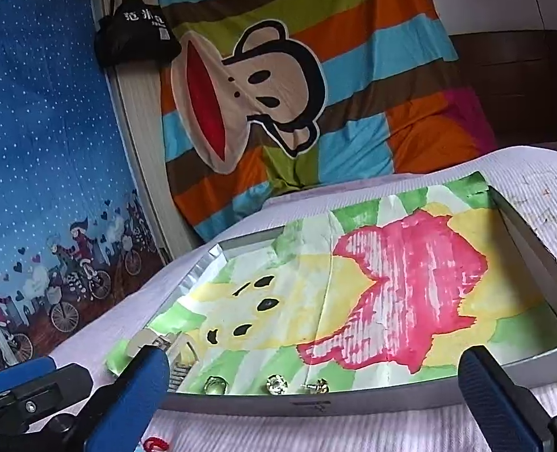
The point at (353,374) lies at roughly 22 centimetres from the camera.
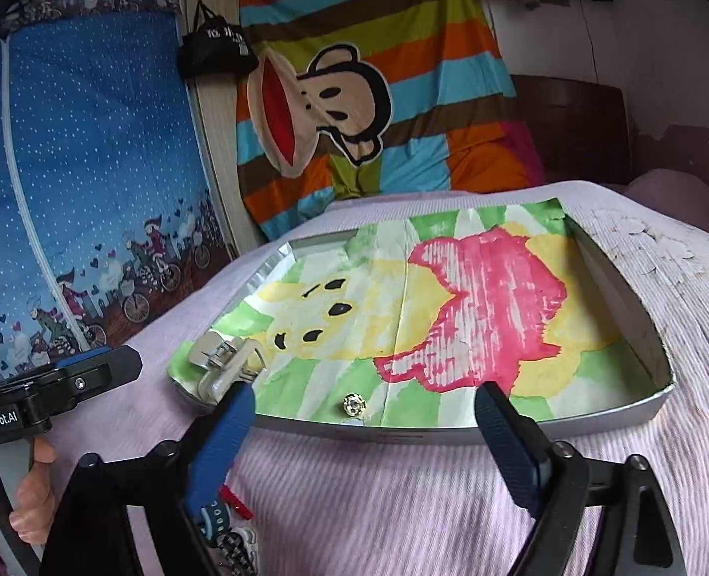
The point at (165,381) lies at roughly 23 centimetres from the camera.
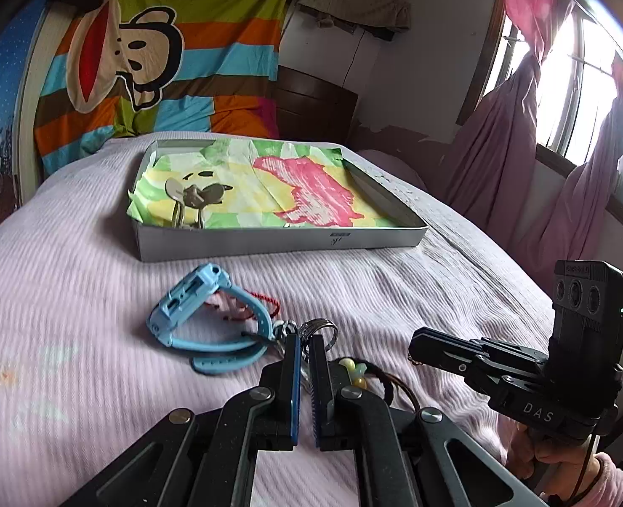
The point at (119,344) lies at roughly 10 centimetres from the camera.
